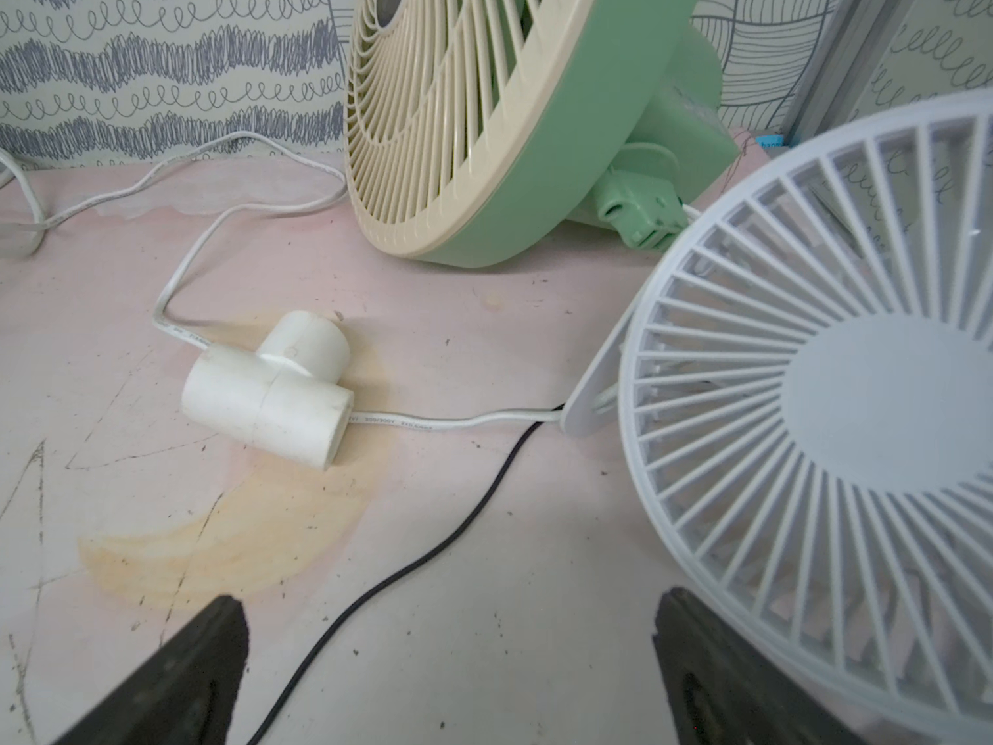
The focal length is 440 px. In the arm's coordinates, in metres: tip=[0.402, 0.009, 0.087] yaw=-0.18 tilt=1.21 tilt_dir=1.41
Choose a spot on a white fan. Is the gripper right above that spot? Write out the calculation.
White fan: pixel (886, 400)
Going straight down, the gripper lands at: (456, 682)
Error right in the picture ~ 0.098 m
Error up in the picture ~ 0.035 m
Picture right, in the arm's axes = (cos(yaw), sin(yaw)) = (cos(-0.18), sin(-0.18)) = (0.984, -0.179)
Picture up, in the arm's axes = (-sin(yaw), cos(yaw)) = (0.179, 0.984)
Move = error right * picture right + error up * picture up = 0.098 * (0.984, -0.179) + 0.035 * (0.179, 0.984) = (0.103, 0.017) m
Target = tip + move = (0.402, 0.009) + (0.103, 0.017) = (0.505, 0.026) m
Length of the move = sqrt(0.103**2 + 0.017**2) = 0.104 m
Lined up (within 0.02 m)? 0.104 >= 0.02, so no
